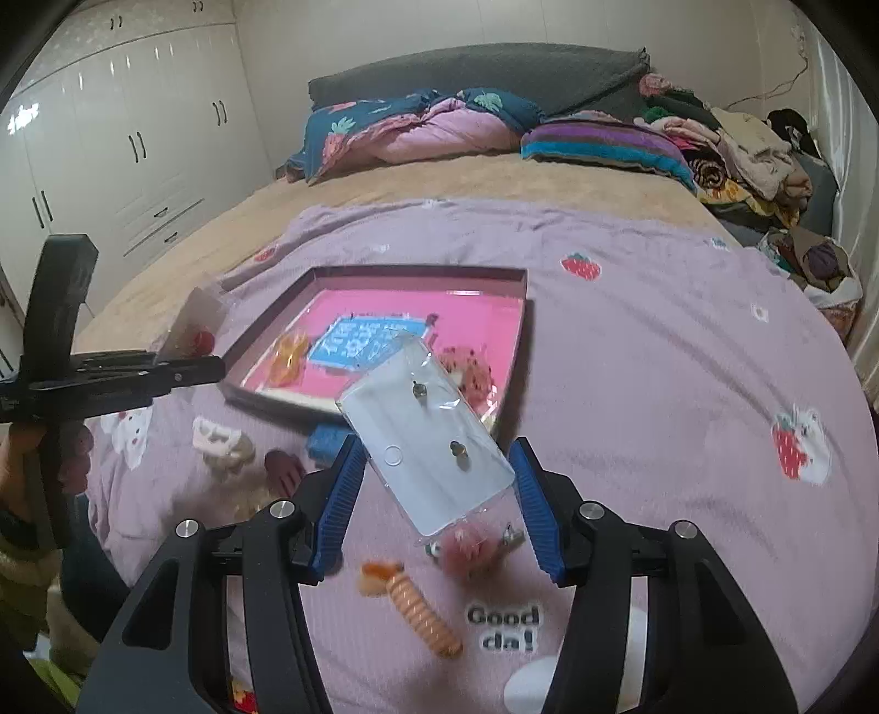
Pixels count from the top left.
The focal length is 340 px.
Would the camera flash's light be stronger by the time it reached the clip than at the carded earring packet at column 426, row 440?
no
Suppose the carded earring packet at column 426, row 440 stays put and the clip is blown toward it. Would the clip drift to the right in the photo?
yes
Tracing a straight line with your finger from the carded earring packet at column 426, row 440 toward the clip, do you move left or right?
left
Suppose you list the objects from nearest to farthest relative to the camera. Is the clip listed earlier than the carded earring packet at column 426, row 440?
no
